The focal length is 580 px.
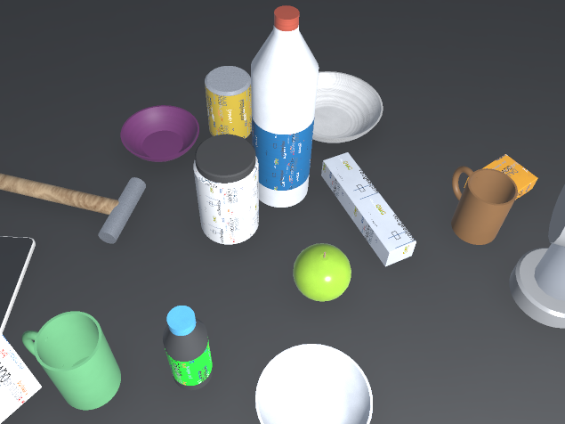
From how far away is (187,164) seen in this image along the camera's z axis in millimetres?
953

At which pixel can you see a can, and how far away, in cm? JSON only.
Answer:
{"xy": [229, 101], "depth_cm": 91.2}

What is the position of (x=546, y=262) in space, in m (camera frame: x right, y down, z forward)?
(0.345, 0.066, 0.756)

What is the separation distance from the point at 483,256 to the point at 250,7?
0.739 metres

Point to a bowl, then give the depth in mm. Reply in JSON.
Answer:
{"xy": [160, 133], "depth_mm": 992}

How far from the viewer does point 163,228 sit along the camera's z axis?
0.869 meters

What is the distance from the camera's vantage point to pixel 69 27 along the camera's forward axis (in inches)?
46.70

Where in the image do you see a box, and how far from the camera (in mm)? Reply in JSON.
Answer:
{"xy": [367, 209], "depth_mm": 855}

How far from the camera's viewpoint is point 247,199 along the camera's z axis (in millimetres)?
786

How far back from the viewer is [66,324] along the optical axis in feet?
2.181

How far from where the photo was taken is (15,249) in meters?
0.828

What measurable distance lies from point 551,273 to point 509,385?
154mm

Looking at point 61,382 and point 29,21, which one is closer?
point 61,382

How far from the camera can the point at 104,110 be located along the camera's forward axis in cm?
103.0

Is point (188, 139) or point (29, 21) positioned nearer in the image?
point (188, 139)

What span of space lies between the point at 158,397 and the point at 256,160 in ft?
1.070

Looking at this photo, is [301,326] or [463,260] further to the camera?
[463,260]

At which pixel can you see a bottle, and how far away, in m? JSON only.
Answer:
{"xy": [284, 110], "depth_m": 0.747}

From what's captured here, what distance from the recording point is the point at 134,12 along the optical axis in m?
1.227

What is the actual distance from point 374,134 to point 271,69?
0.345 metres

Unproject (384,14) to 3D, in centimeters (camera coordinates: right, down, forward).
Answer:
(22.0, -42.4, 124.5)
